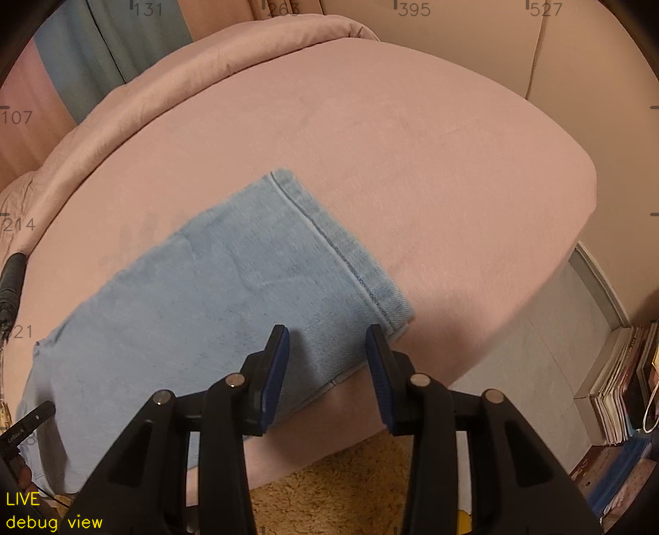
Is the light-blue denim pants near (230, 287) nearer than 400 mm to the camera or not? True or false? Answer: true
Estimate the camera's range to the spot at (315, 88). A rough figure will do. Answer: approx. 295 mm
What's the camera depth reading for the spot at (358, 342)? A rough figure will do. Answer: approx. 134 mm
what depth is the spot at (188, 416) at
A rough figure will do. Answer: approx. 63 mm
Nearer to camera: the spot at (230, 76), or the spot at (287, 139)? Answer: the spot at (287, 139)
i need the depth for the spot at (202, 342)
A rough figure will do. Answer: approx. 144 mm
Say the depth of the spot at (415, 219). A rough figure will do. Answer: approx. 167 mm
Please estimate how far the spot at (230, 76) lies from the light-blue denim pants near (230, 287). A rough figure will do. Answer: approx. 581 mm
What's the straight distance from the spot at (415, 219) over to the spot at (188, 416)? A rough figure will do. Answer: approx. 169 mm
